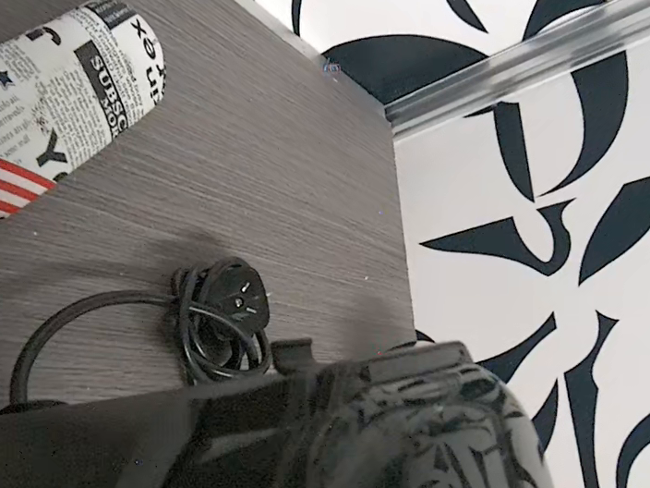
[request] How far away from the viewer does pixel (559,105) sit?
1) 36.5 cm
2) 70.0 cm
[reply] 2)
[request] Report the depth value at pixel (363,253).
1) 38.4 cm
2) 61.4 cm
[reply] 2)
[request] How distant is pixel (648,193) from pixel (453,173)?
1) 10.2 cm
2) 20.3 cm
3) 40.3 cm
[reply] 2)
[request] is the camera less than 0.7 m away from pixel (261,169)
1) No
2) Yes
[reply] 2)
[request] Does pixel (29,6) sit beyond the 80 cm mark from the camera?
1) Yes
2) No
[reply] 2)
